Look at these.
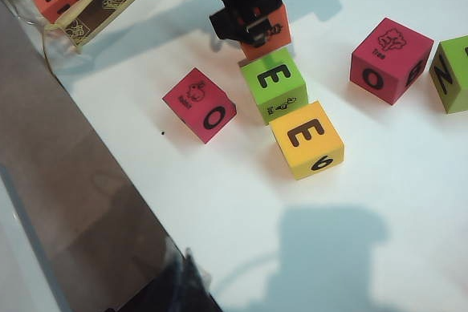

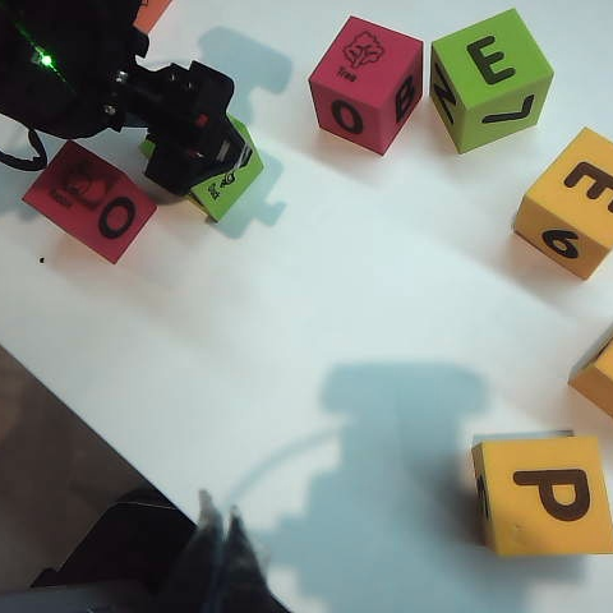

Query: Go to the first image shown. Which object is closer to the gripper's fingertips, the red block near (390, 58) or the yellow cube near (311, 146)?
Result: The yellow cube.
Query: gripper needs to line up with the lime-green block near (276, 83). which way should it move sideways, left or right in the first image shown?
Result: Right.
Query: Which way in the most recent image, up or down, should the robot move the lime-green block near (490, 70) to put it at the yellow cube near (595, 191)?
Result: Down.
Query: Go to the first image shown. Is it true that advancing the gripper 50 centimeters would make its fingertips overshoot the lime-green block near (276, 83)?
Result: Yes.
